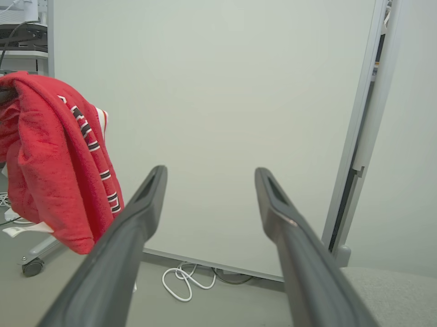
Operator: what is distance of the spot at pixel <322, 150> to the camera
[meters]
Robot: 0.646 metres
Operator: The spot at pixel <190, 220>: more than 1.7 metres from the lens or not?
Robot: no
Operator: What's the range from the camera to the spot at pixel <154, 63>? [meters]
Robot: 0.664 metres
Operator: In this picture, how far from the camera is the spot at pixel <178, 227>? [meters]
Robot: 0.788 metres
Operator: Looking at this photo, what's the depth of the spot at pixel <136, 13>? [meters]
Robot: 0.638 metres
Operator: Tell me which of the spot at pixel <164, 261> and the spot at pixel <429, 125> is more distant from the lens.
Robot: the spot at pixel <164, 261>
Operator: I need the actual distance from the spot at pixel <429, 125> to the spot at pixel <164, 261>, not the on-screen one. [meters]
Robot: 0.972 metres
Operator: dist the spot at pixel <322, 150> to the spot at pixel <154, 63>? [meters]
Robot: 0.564 metres
